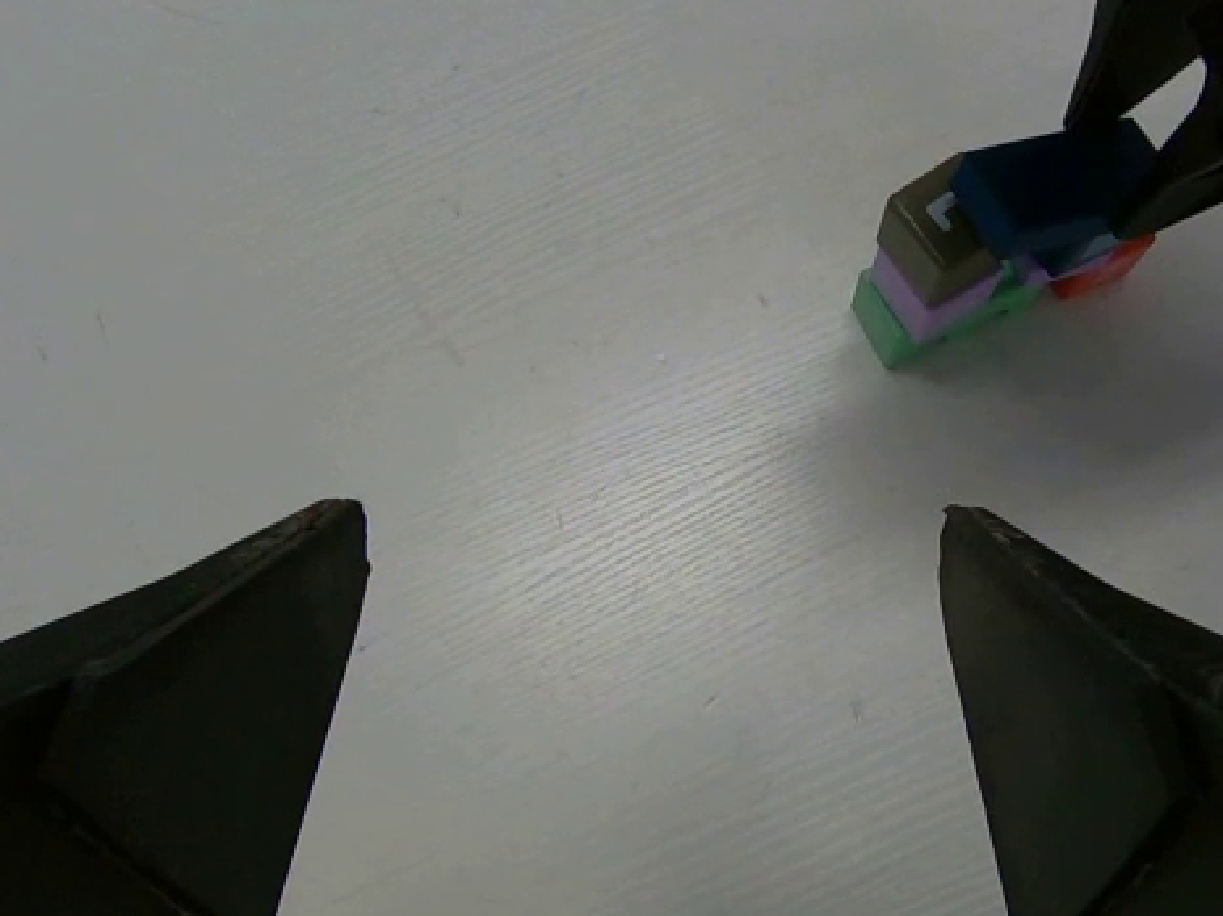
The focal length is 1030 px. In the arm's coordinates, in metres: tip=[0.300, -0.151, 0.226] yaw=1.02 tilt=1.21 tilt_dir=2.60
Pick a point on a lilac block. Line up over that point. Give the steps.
Lilac block: pixel (917, 316)
Where the gripper would land: (683, 663)
Offset right in the image ≈ 0.076 m
Offset up in the image ≈ 0.105 m
Image right, in the arm's axes = (cos(yaw), sin(yaw)) = (cos(1.02), sin(1.02)) = (0.523, 0.852)
Image up, in the arm's axes = (-sin(yaw), cos(yaw)) = (-0.852, 0.523)
Move = offset right × image right + offset up × image up = 0.076 × (0.523, 0.852) + 0.105 × (-0.852, 0.523) = (-0.050, 0.120) m
Goal = tip + move = (0.300, -0.151) + (-0.050, 0.120) = (0.250, -0.031) m
Length of the move = √((-0.050)² + 0.120²) = 0.130 m
Lined up to begin with (within 0.02 m)? 0.130 ≥ 0.02, so no
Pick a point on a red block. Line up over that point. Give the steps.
Red block: pixel (1085, 276)
Where the gripper would land: (683, 663)
Offset right in the image ≈ 0.143 m
Offset up in the image ≈ 0.134 m
Image right, in the arm's axes = (cos(yaw), sin(yaw)) = (cos(1.02), sin(1.02)) = (0.523, 0.852)
Image up, in the arm's axes = (-sin(yaw), cos(yaw)) = (-0.852, 0.523)
Move = offset right × image right + offset up × image up = 0.143 × (0.523, 0.852) + 0.134 × (-0.852, 0.523) = (-0.039, 0.192) m
Goal = tip + move = (0.300, -0.151) + (-0.039, 0.192) = (0.261, 0.041) m
Length of the move = √((-0.039)² + 0.192²) = 0.196 m
Lined up to begin with (within 0.02 m)? 0.196 ≥ 0.02, so no
